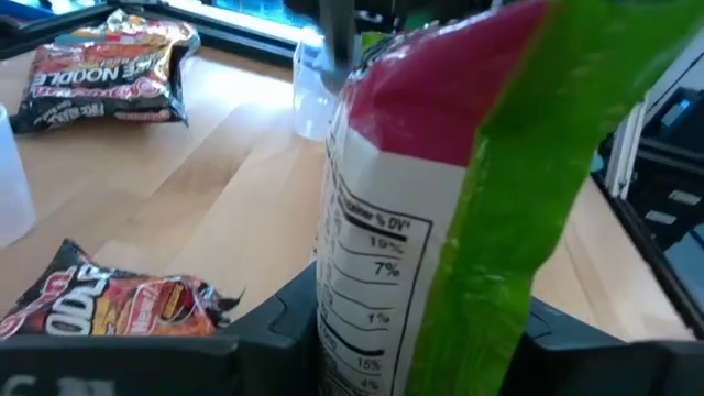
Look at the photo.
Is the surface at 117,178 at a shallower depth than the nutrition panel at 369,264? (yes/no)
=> no
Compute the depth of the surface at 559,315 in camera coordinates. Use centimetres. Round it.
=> 7
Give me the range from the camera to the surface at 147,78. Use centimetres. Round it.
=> 34
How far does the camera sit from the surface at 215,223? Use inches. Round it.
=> 11
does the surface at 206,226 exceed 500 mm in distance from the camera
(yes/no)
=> no
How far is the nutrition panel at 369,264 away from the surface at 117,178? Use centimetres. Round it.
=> 31
